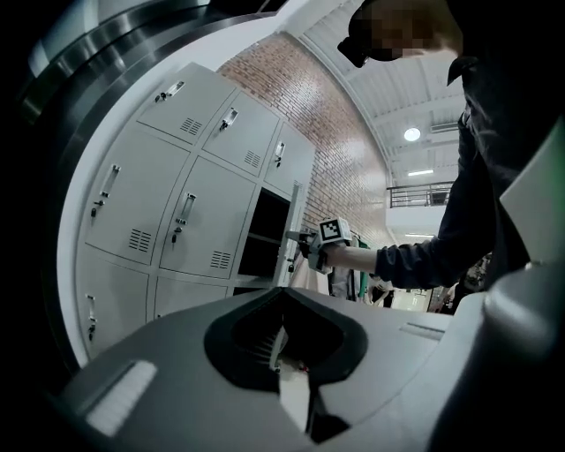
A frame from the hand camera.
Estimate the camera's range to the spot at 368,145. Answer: 3.36 m
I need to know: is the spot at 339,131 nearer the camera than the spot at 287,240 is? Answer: nope
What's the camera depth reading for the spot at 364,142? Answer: 3.08 m
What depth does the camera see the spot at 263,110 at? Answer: 0.58 m
